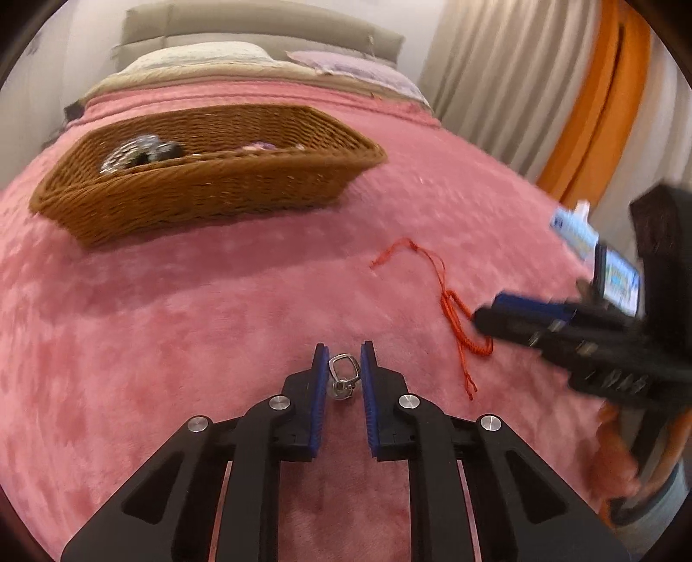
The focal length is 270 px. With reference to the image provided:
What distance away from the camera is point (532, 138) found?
47.20 inches

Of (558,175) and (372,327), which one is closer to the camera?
(372,327)

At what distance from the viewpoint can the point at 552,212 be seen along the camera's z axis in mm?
625

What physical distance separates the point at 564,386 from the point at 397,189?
0.907ft

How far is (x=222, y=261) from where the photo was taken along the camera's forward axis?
0.508ft

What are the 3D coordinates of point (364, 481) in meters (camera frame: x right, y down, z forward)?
(0.008, 0.083, 0.090)

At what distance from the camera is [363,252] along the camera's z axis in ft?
0.64

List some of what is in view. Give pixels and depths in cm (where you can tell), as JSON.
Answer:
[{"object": "phone", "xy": [619, 281]}, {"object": "tissue pack", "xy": [575, 229]}, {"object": "small silver ring", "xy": [343, 375]}, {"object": "brown wicker basket", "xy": [225, 186], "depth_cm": 15.6}]

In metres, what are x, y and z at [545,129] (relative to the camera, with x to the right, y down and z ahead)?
(1.274, -1.001, 1.110)

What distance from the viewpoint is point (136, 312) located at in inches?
4.44

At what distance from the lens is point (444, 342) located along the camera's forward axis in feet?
0.51

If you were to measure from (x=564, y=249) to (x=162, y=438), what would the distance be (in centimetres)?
61.1

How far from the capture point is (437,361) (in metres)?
0.14

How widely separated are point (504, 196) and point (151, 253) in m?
0.59

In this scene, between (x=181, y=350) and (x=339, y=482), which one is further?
(x=181, y=350)

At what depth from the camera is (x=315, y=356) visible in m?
0.11

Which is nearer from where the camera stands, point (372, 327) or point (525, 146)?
point (372, 327)

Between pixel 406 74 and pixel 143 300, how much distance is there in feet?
8.30
